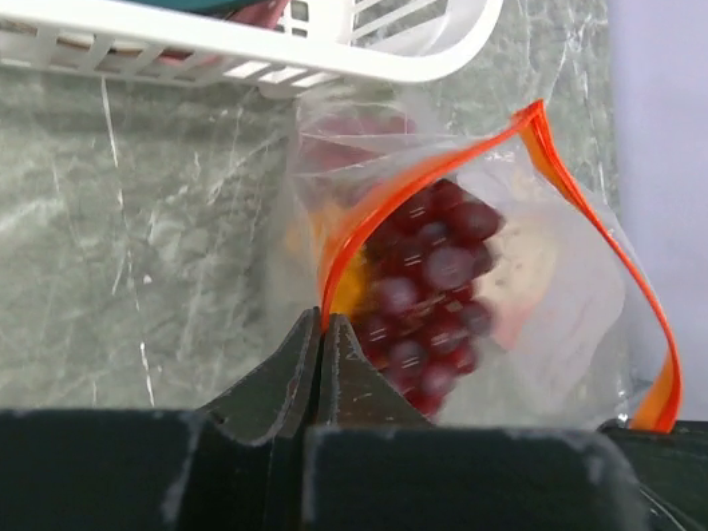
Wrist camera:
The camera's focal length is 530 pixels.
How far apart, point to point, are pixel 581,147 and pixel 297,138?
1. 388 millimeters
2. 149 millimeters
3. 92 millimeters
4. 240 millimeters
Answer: 1
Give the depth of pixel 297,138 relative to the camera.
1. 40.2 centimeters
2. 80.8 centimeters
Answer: 1
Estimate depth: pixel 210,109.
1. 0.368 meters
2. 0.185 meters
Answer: 1
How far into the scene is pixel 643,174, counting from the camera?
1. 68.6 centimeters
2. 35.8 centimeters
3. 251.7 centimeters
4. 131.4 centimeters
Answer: 1
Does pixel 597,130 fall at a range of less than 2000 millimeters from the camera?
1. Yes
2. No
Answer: 1
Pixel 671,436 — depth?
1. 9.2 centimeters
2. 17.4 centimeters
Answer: 2
